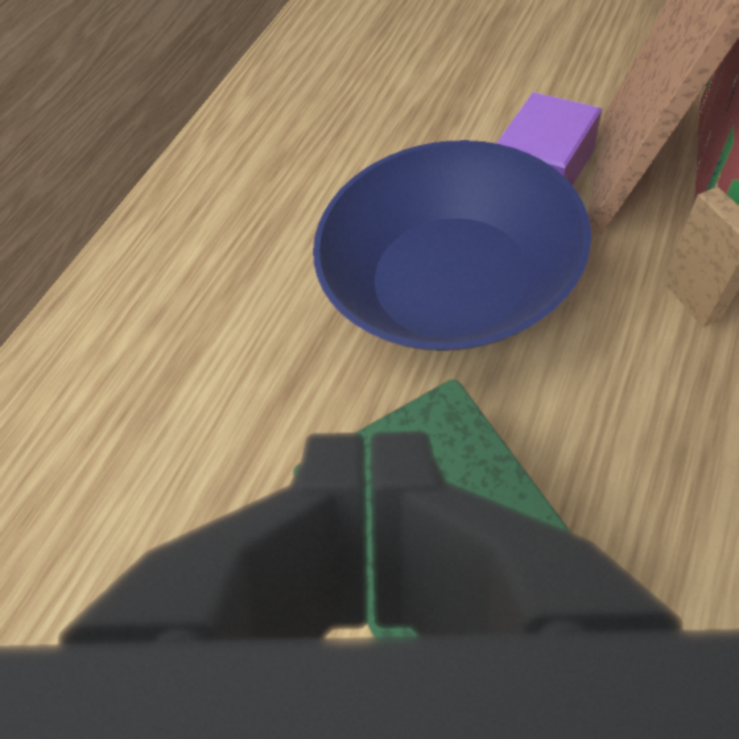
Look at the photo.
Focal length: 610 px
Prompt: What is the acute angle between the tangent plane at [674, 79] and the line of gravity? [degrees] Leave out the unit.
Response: 15

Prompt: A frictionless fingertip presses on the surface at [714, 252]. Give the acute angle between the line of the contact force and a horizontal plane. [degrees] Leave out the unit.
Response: 0

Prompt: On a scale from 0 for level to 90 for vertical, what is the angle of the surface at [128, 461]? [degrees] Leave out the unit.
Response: 0

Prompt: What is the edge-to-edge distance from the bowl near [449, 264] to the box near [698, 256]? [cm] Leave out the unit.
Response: 4

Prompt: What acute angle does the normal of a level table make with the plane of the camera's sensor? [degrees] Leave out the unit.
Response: 58

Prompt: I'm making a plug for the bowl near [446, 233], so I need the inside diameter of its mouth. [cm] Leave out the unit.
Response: 12

